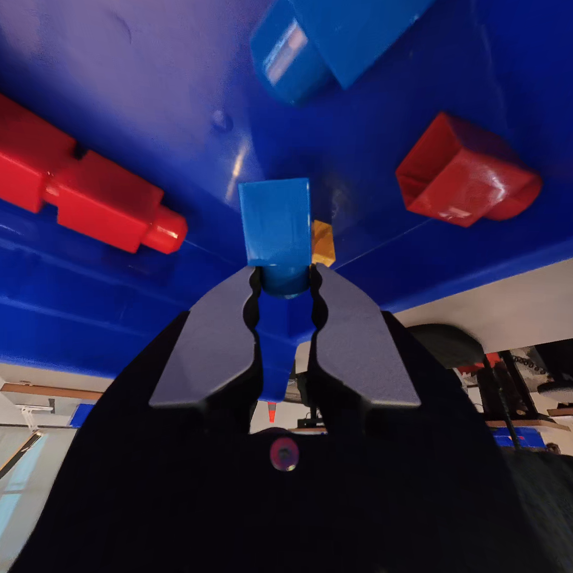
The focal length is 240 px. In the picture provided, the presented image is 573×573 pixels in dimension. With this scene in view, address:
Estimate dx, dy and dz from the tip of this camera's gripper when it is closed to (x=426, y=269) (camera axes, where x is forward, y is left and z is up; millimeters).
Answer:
(9, -89, 0)

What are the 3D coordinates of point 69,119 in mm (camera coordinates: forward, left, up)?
(116, 104, 81)

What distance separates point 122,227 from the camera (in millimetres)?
131

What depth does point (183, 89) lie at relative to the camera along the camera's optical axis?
105mm

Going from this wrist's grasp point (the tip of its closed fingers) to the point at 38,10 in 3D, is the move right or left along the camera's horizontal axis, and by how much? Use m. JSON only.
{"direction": "left", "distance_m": 0.089}

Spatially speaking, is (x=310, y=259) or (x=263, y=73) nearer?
(x=263, y=73)

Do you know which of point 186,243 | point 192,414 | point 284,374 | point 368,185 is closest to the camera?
point 192,414

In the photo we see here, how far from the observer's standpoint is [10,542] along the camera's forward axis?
9.058 ft

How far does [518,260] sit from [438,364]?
0.093 meters

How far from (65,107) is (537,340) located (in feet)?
1.751

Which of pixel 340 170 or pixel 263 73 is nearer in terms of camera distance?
pixel 263 73

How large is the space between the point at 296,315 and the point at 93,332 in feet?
0.491

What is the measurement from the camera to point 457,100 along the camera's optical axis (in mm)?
105

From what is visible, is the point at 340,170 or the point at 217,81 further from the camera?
the point at 340,170

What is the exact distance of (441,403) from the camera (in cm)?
6.2

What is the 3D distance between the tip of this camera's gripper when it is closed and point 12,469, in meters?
4.958

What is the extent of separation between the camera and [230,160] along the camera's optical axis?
0.430ft

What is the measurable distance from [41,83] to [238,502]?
171mm

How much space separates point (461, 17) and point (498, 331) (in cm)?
35.2

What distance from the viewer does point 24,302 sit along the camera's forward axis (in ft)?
0.380

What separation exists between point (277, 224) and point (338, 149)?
0.055m

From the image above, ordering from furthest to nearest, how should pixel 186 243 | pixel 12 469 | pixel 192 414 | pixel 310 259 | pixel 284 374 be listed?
1. pixel 12 469
2. pixel 284 374
3. pixel 186 243
4. pixel 310 259
5. pixel 192 414

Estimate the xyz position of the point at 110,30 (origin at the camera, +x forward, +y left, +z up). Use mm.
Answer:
(90, 66, 96)

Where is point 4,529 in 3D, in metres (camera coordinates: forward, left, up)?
(2.776, 3.258, -2.803)

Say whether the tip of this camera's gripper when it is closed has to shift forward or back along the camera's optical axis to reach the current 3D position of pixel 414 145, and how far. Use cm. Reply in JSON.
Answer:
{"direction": "back", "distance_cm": 2.1}

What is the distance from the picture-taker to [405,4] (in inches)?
2.42

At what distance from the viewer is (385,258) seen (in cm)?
17.6
